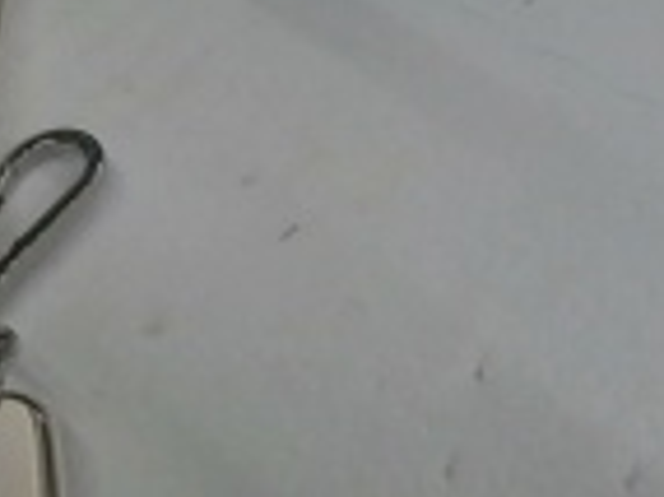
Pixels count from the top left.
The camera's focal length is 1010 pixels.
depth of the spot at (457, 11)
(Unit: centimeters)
23.3 centimeters
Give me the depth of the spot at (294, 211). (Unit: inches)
7.6 inches
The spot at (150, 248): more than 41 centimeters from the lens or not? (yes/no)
No
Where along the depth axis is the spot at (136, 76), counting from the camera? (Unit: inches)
8.3 inches
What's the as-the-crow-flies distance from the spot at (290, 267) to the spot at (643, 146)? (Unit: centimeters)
7.8 centimeters
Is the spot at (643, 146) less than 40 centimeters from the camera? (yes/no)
Yes
